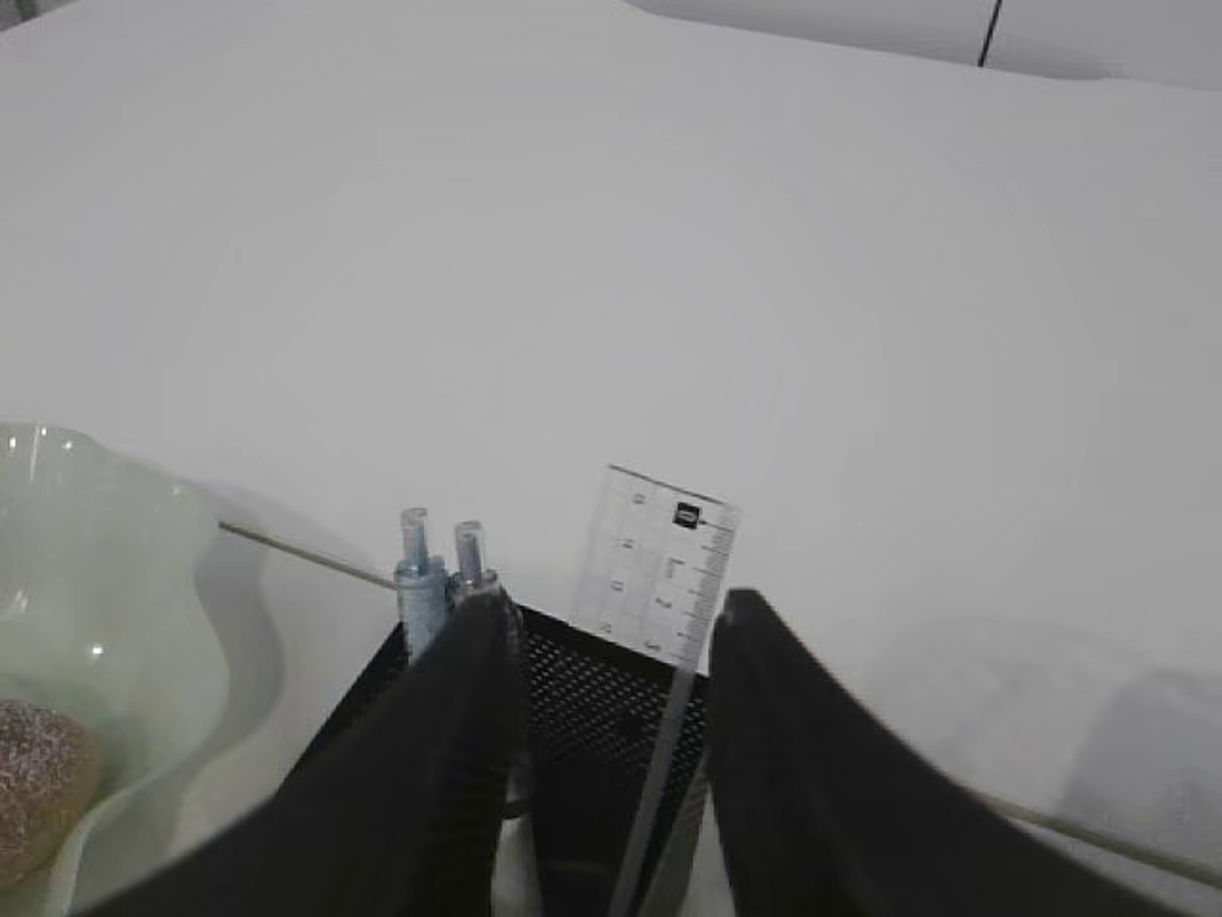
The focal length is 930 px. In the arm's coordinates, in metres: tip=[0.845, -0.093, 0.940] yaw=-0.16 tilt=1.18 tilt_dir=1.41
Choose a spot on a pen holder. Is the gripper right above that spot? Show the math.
Pen holder: pixel (575, 734)
Spot straight below the gripper: (596, 904)
Offset right in the image ≈ -0.004 m
Offset up in the image ≈ 0.028 m
Image right, in the arm's axes = (cos(yaw), sin(yaw)) = (cos(-0.16), sin(-0.16)) = (0.987, -0.159)
Image up, in the arm's axes = (-sin(yaw), cos(yaw)) = (0.159, 0.987)
Move = offset right × image right + offset up × image up = -0.004 × (0.987, -0.159) + 0.028 × (0.159, 0.987) = (0.001, 0.028) m
Goal = tip + move = (0.845, -0.093) + (0.001, 0.028) = (0.846, -0.065) m
Length of the move = √(0.001² + 0.028²) = 0.028 m
Lined up (within 0.02 m)? 0.028 ≥ 0.02, so no
